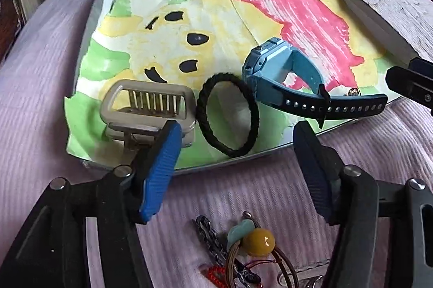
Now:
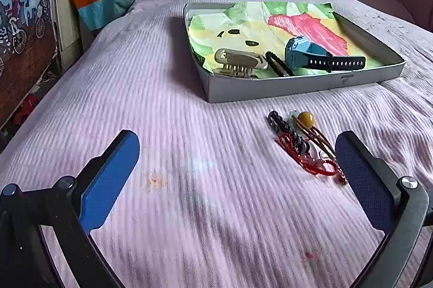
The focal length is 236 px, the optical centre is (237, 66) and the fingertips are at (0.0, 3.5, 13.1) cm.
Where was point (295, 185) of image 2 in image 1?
out of view
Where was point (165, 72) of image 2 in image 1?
[41, 131]
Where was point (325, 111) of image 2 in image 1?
[302, 198]
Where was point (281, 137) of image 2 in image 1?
[214, 269]
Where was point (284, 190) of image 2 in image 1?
out of view
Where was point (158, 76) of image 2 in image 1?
[28, 146]
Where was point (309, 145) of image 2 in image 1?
[262, 272]
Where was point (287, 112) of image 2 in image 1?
[232, 206]
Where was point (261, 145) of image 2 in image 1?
[176, 284]
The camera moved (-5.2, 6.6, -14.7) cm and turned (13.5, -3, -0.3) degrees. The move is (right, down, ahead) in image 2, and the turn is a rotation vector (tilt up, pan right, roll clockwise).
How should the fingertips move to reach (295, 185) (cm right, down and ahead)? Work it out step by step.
Match in image 1: out of view, so can't triangulate
Depth by eye ≈ 16.6 cm
Right of the camera ≈ 4.6 cm
Down from the camera ≈ 9.5 cm
Offset = (right, down, depth) − fingertips = (4.6, 9.5, 16.6) − (0.0, 3.5, 13.1) = (4.6, 6.0, 3.5) cm
Would closing now pinch that exact spot? no
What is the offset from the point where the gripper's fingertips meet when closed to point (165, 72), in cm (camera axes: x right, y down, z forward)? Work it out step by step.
Match in image 1: (41, 131)
Lens distortion: too large to triangulate
Depth by eye ≈ 26.1 cm
Right of the camera ≈ -8.3 cm
Down from the camera ≈ 0.7 cm
Offset = (right, down, depth) − fingertips = (-8.3, 0.7, 26.1) − (0.0, 3.5, 13.1) = (-8.3, -2.8, 13.0) cm
Would closing now pinch that exact spot? no
